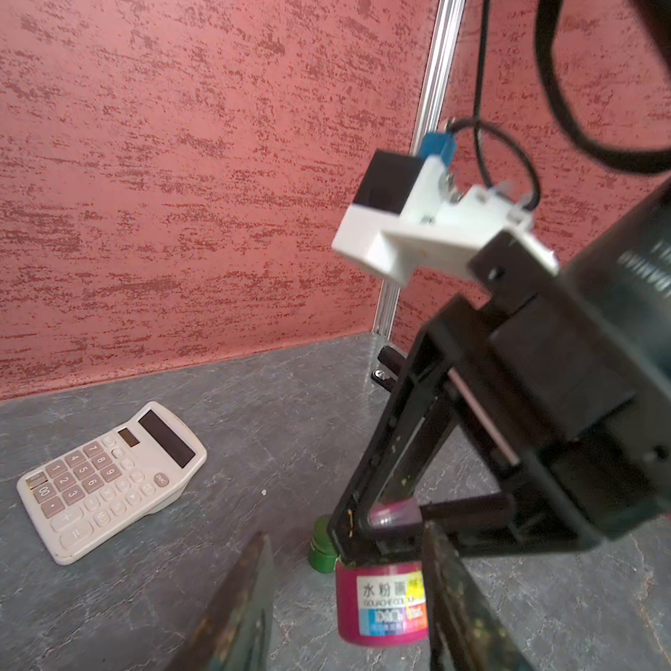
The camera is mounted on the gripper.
Question: With a left-right mirroring error, which side of the gripper would the white calculator show up on in the camera image, left or right?
Answer: right

Question: To approach the white calculator, should a gripper at the image's centre head left or right in the picture?
Answer: left

